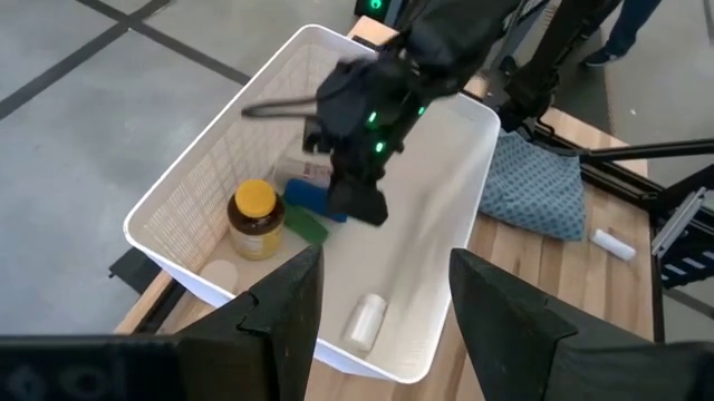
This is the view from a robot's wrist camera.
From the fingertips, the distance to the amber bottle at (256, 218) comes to thirty-six centimetres.
